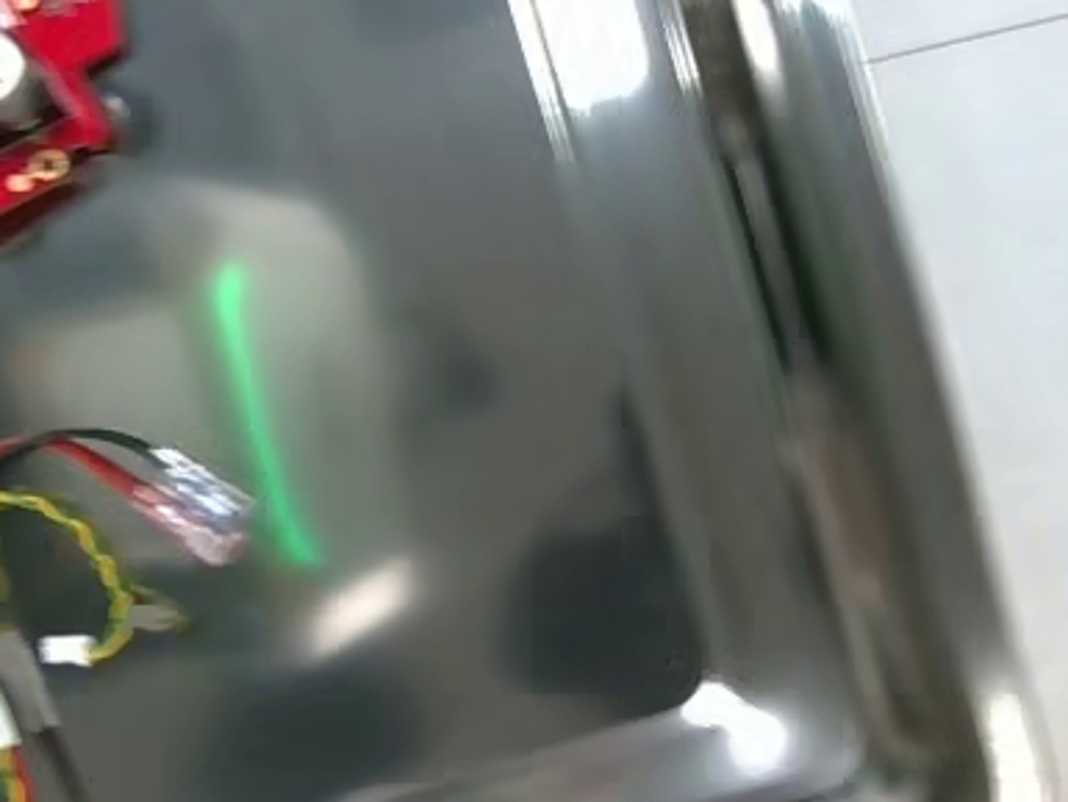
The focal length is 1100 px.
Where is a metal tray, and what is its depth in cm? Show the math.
Position in the image: (506, 142)
Endpoints: (135, 427), (898, 242)
Apparent size = √((898 − 135)² + (427 − 242)²) = 785 px
True size ≈ 16.4 cm
Distance = focal length × true size ÷ apparent size = 1100 × 16.4 ÷ 785 = 23.0 cm
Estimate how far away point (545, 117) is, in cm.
23.0
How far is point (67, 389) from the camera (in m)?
0.236
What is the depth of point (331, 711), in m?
0.243
